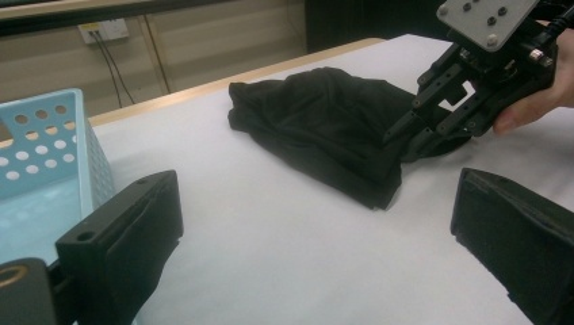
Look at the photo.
Tell me if point (378, 46) is farther away than point (340, 150). -> yes
Between point (340, 150) and point (455, 267), what's the distance? -> 12.5 centimetres
I'm wondering how far point (136, 20) is from point (378, 46). -> 114.6 centimetres
So which is further, point (455, 267) or point (8, 188)? -> point (8, 188)
